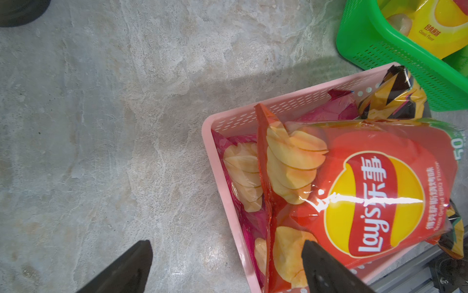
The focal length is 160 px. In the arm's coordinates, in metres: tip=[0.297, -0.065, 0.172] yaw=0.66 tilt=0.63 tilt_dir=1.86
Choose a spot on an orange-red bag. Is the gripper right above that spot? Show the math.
Orange-red bag: at (366, 190)
Going straight down, the gripper lands at: (201, 200)
Gap right in the picture ≈ 0.108 m
Gap up in the picture ≈ 0.026 m
Picture right, in the arm's axes = (cos(yaw), sin(yaw)) = (cos(0.66), sin(0.66)) = (0.790, 0.613)
Picture up, in the arm's axes = (-sin(yaw), cos(yaw)) = (-0.613, 0.790)
Move = gap right × picture right + gap up × picture up = 0.108 × (0.790, 0.613) + 0.026 × (-0.613, 0.790) = (0.069, 0.087) m
New position = tip + move = (0.297, -0.065) + (0.069, 0.087) = (0.366, 0.022) m
Distance to move = √(0.069² + 0.087²) = 0.111 m
Lined up (within 0.02 m)? 0.111 ≥ 0.02, so no
